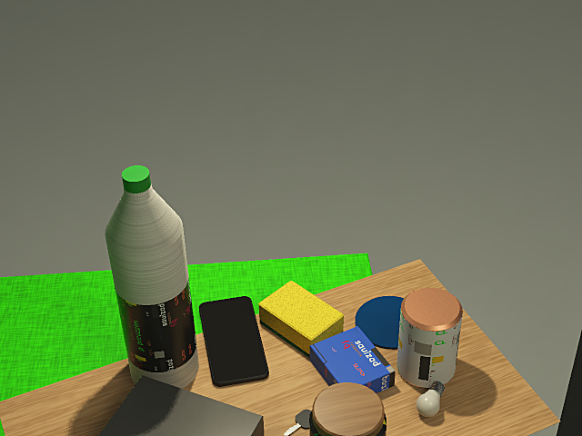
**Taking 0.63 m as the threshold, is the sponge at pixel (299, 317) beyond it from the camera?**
Yes.

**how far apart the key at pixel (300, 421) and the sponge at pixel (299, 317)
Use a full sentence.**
The segment joining the key at pixel (300, 421) and the sponge at pixel (299, 317) has a length of 0.15 m.

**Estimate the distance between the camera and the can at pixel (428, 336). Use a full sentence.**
From the viewpoint of this photo, the can at pixel (428, 336) is 1.15 m away.

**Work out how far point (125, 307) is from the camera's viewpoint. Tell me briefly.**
The photo places point (125, 307) at a depth of 1.13 m.

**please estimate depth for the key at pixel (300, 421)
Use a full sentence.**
In camera coordinates, the key at pixel (300, 421) has a depth of 1.17 m.

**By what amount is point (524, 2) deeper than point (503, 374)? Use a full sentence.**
Point (524, 2) is more remote from the camera than point (503, 374) by 2.52 m.

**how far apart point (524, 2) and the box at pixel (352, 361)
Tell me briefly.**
Point (524, 2) and the box at pixel (352, 361) are 2.85 m apart.

